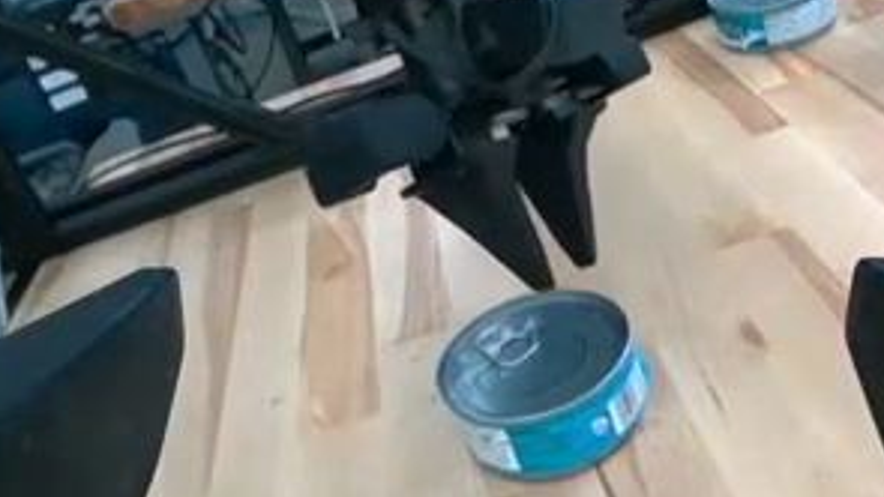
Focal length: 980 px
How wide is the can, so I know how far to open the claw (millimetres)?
Roughly 80 mm
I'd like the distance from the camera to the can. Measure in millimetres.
Roughly 397 mm
